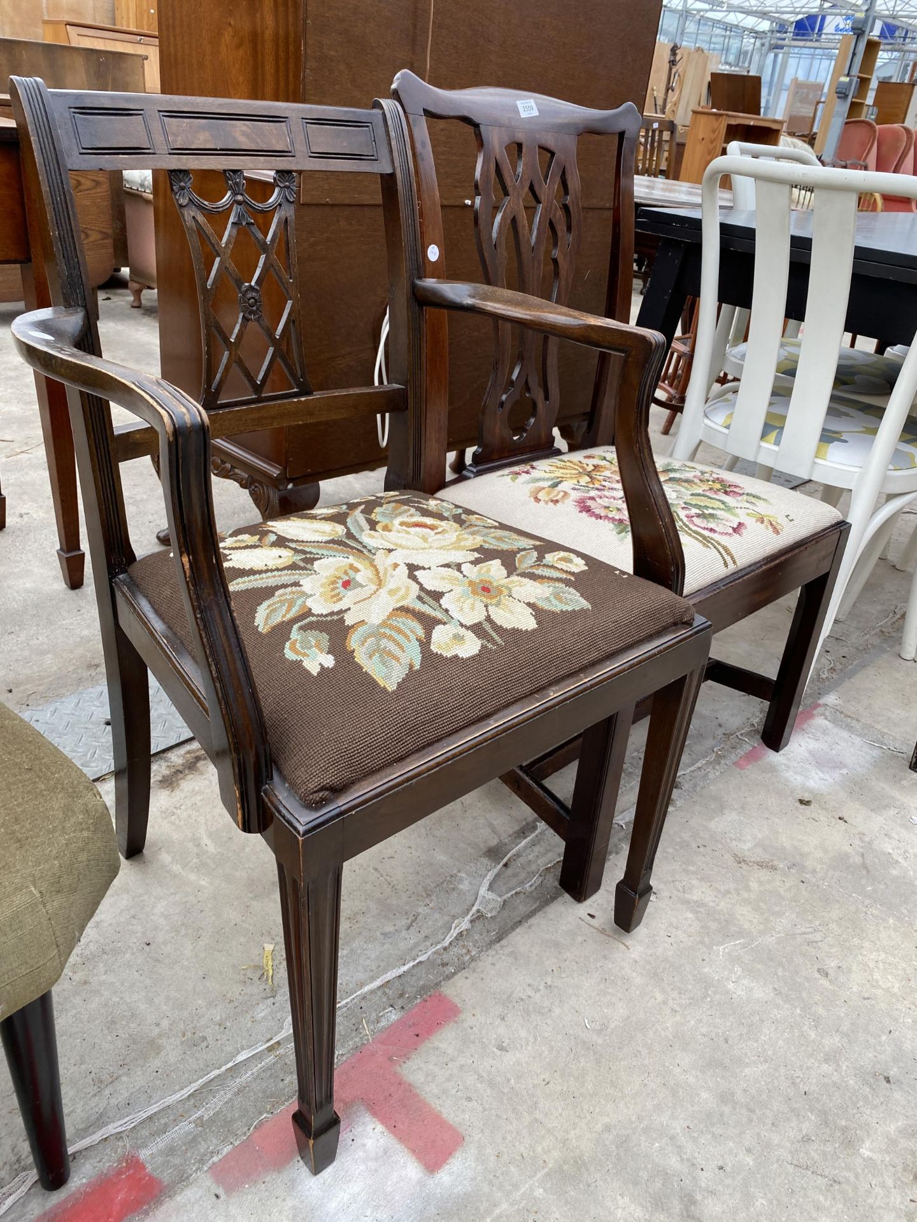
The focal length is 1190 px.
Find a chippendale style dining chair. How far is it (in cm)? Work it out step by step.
Position in the image: (341, 590)
Edge pixels: (128, 99), (627, 928)
Size in the image = sqrt((627 - 128)^2 + (928 - 99)^2) = 968 px
True size: about 102.0 cm
Depth = focal length * true size / size in the image = 1190 * 102.0 / 968 = 125.4 cm
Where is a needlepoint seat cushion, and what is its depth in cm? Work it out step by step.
Position in the image: (407, 625)
Edge pixels: (183, 639), (686, 605)
Size in the image = sqrt((686 - 183)^2 + (639 - 605)^2) = 504 px
True size: about 52.6 cm
Depth = focal length * true size / size in the image = 1190 * 52.6 / 504 = 124.2 cm
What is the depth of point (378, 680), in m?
1.130
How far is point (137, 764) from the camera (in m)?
1.520
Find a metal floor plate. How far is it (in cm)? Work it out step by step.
Position in the image: (95, 727)
Edge pixels: (26, 720), (184, 725)
Size in the image = sqrt((184 - 26)^2 + (725 - 720)^2) = 158 px
True size: about 25.3 cm
Depth = focal length * true size / size in the image = 1190 * 25.3 / 158 = 190.6 cm
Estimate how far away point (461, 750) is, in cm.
114.2
